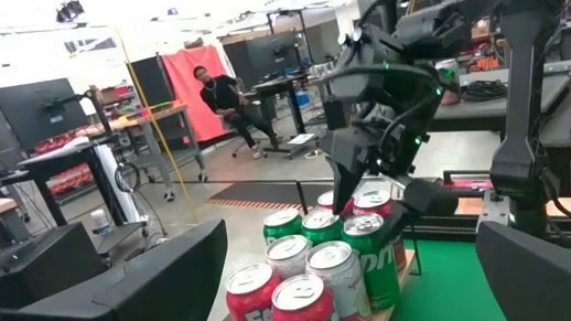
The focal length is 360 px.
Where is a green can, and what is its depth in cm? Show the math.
Pixel: (363, 231)
Edges: (358, 215), (390, 306)
Size in pixels = √((390 − 358)² + (306 − 215)²) = 96 px
True size ≈ 12.7 cm
Depth = focal length × true size / size in pixels = 360 × 12.7 / 96 = 47.6 cm
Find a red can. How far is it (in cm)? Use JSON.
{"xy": [252, 284], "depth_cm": 39.3}
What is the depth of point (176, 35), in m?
5.402
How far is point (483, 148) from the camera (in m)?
3.202
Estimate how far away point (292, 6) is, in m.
5.165
